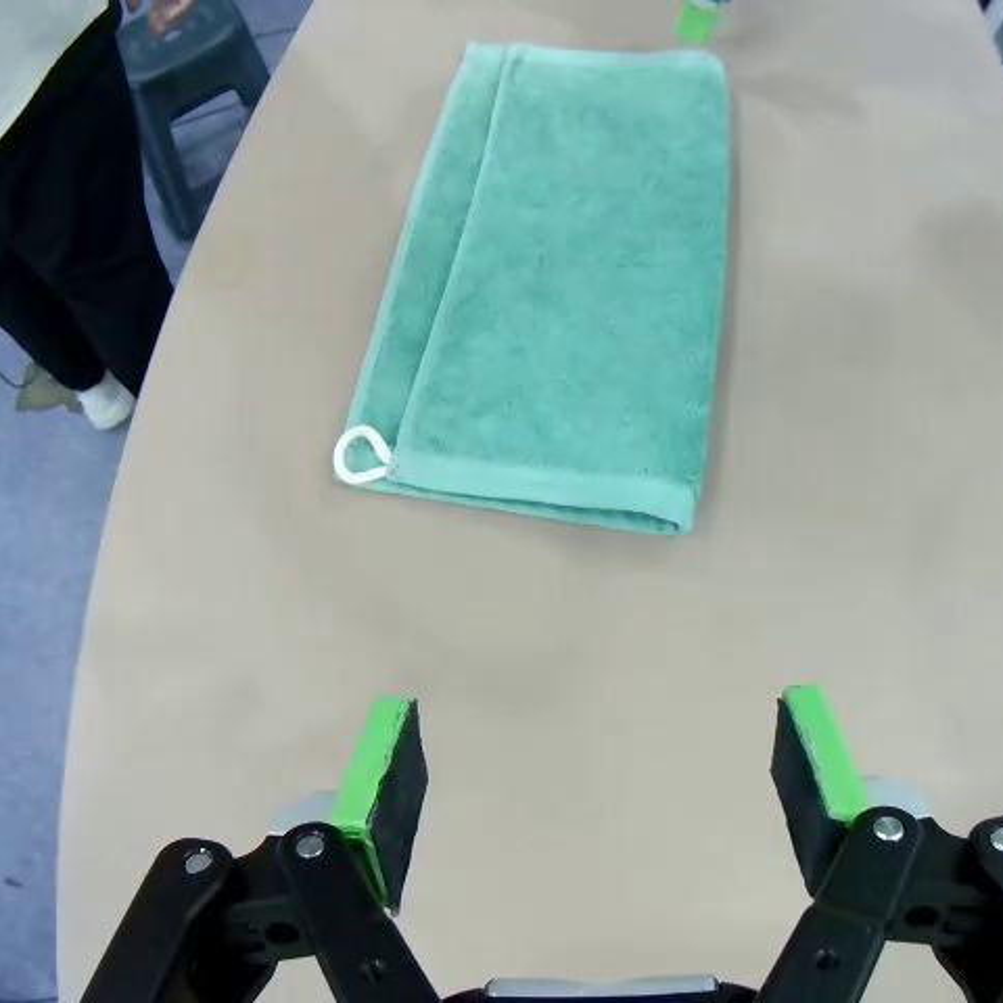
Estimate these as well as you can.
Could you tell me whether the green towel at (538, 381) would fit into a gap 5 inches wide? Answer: No
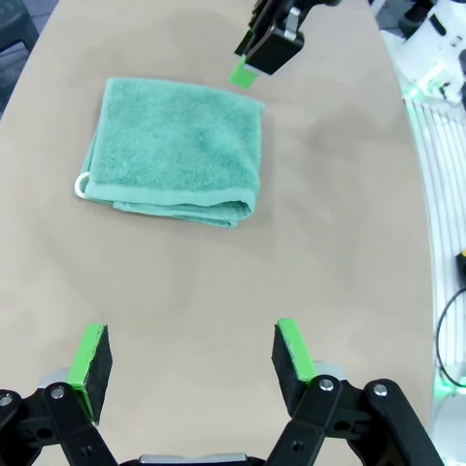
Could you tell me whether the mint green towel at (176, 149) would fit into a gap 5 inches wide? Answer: No
